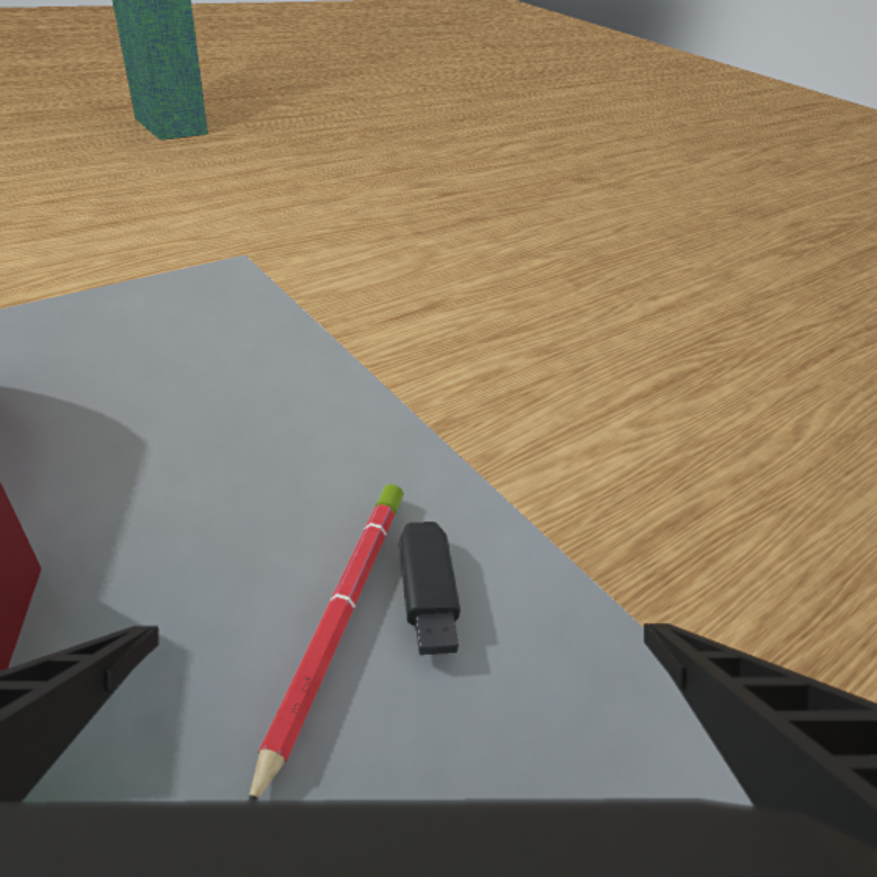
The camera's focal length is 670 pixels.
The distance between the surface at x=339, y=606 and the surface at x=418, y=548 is 3.4 cm.
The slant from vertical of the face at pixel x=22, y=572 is 0°.
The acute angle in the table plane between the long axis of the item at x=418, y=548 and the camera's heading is 12°.
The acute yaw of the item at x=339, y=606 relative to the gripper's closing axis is 75°.
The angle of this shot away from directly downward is 49°.
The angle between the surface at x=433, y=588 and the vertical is 90°.
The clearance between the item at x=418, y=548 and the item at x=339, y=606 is 0.6 cm.
